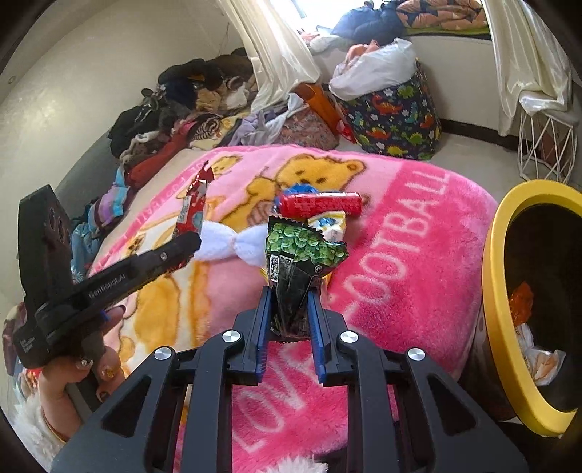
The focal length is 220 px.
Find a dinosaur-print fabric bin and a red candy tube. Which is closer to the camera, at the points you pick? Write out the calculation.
Dinosaur-print fabric bin: at (395, 120), depth: about 86.4 cm
Red candy tube: at (294, 206), depth: about 24.6 cm
Compare the depths: 24.6 < 86.4
Closer to the camera: red candy tube
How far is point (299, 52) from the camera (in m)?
1.181
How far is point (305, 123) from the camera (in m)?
1.258
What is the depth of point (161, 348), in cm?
6.6
